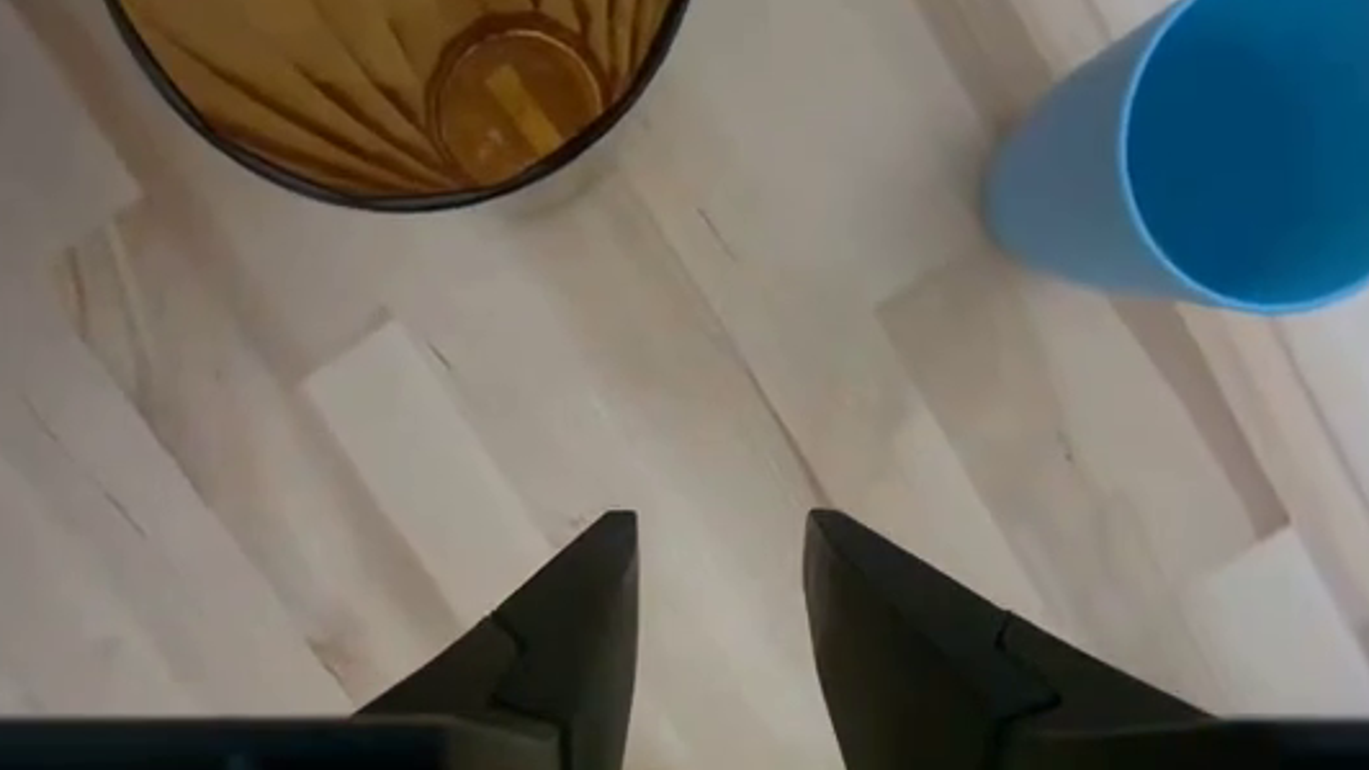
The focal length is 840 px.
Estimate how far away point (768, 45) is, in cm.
27.6
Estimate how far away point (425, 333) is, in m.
0.28
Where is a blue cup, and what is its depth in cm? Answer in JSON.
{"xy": [1244, 140], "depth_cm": 23.7}
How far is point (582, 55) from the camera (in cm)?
27.2
